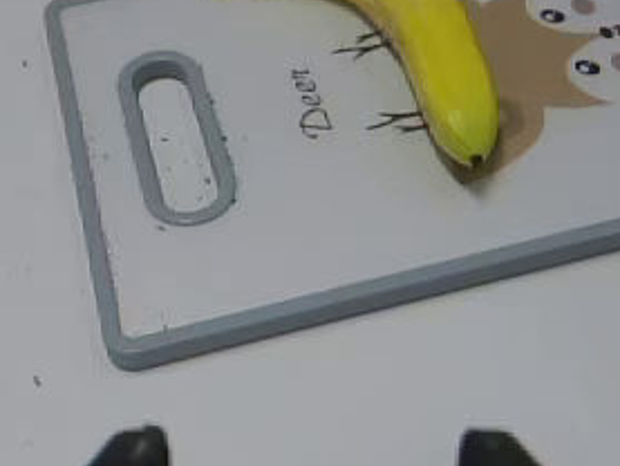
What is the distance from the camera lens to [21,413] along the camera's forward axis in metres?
0.403

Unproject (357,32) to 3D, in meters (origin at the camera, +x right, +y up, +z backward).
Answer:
(0.023, 0.096, -0.527)

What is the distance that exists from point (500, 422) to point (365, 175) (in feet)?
0.408

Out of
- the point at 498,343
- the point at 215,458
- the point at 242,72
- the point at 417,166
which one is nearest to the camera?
the point at 215,458

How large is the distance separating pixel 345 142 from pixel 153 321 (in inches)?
4.79

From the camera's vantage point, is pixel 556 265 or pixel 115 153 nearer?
pixel 556 265

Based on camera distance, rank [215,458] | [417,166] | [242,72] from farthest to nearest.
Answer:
[242,72] → [417,166] → [215,458]

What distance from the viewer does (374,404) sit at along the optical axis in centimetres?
40.2

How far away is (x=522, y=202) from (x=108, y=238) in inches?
6.74

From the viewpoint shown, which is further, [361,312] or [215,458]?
[361,312]

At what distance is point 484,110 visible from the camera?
1.484ft

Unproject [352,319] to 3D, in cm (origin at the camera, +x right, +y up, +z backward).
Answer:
(1.6, -3.3, -42.7)

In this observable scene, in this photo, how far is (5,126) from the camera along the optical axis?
0.499m

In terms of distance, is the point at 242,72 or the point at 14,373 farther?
the point at 242,72

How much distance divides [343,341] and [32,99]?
0.197m

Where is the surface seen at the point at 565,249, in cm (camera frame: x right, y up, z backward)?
(10.1, -0.7, -43.9)

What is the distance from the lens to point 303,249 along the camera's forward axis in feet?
1.450

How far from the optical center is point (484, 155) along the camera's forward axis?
0.446m

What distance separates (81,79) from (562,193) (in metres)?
0.226

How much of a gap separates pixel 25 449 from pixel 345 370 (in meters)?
0.120

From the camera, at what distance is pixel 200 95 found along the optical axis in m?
0.503

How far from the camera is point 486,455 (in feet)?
0.361

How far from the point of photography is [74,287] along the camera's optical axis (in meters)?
0.439
